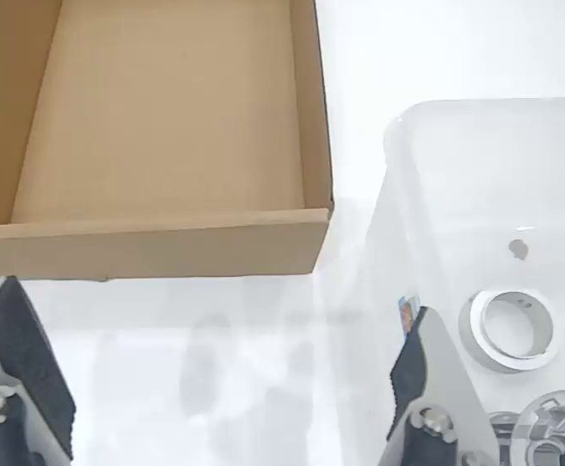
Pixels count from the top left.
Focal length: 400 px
Tell me the distance between the camera and the spot at (123, 126). Report lengths in millimeters. -> about 286 millimeters
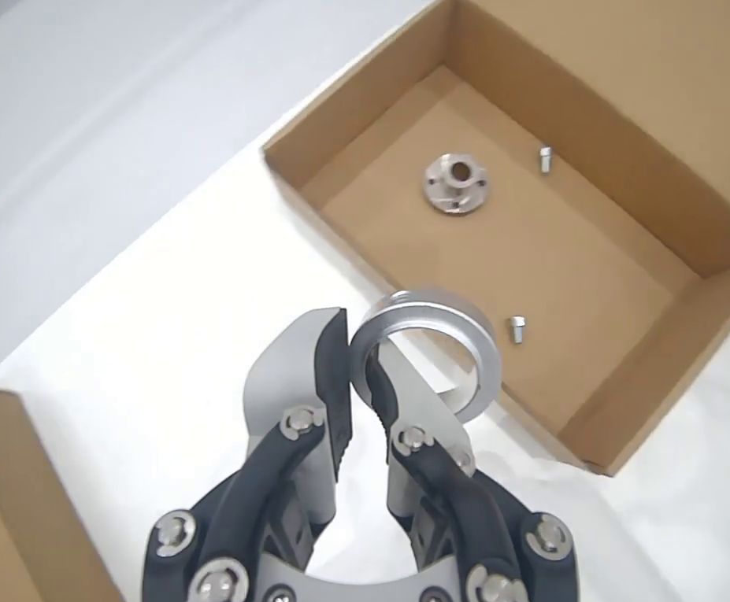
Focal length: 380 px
Tell me the distance between the camera and the round flange at pixel (456, 184). Report lengths in millimeters. -> about 303 millimeters
